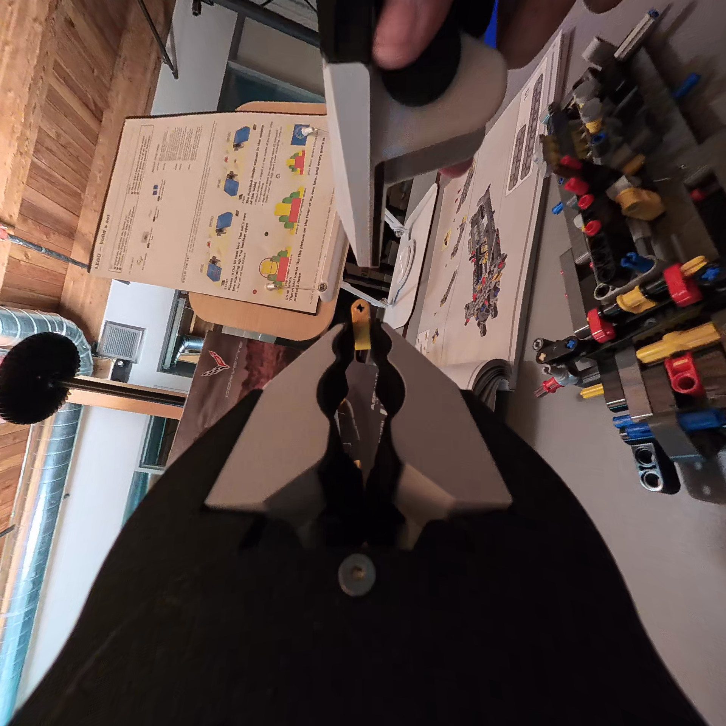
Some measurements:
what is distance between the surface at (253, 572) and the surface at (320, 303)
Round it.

roughly 16 in

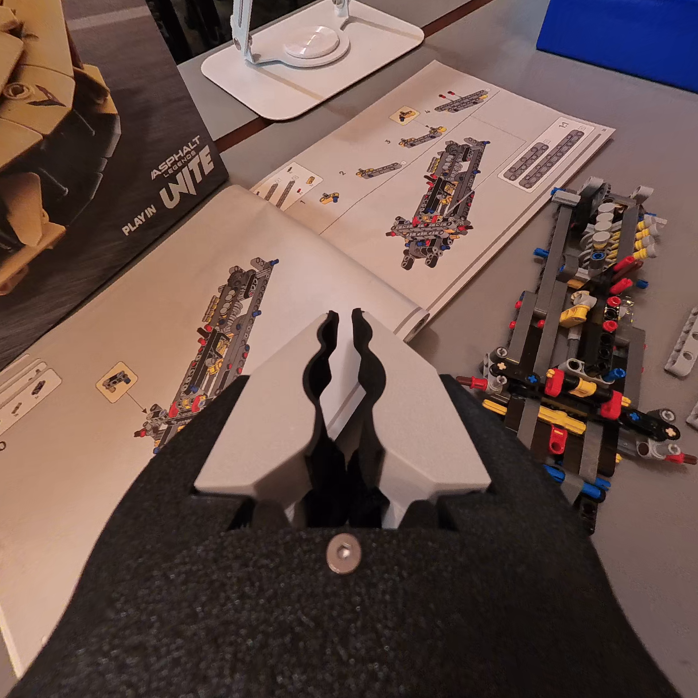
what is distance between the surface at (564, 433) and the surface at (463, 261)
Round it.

roughly 5 in

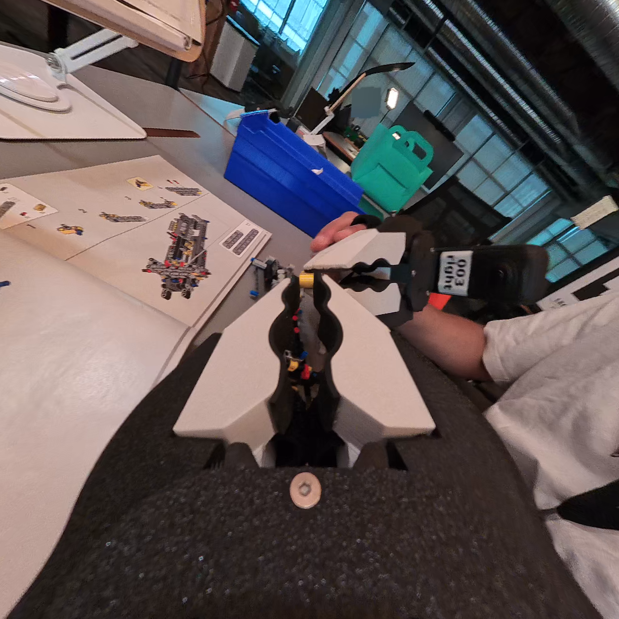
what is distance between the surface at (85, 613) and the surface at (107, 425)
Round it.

roughly 5 in

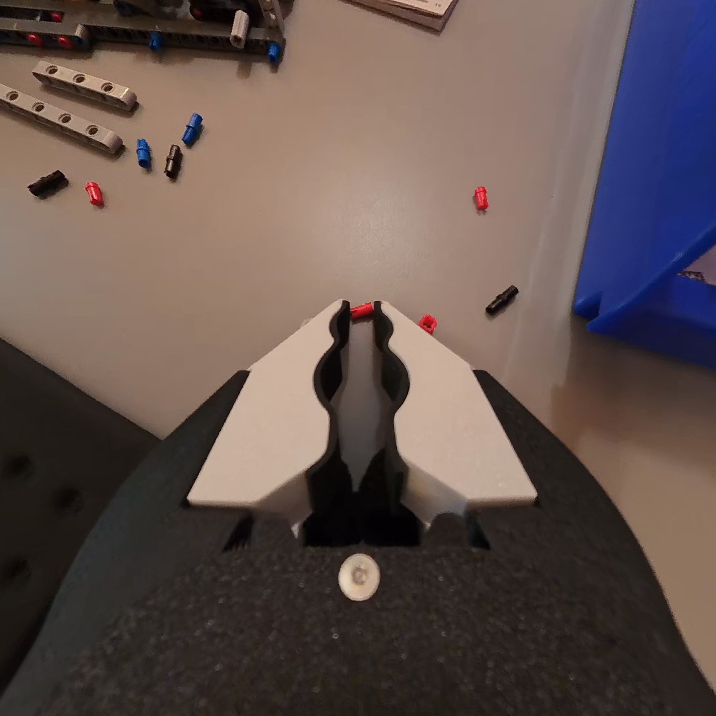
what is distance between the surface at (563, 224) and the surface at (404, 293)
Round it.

roughly 3 in

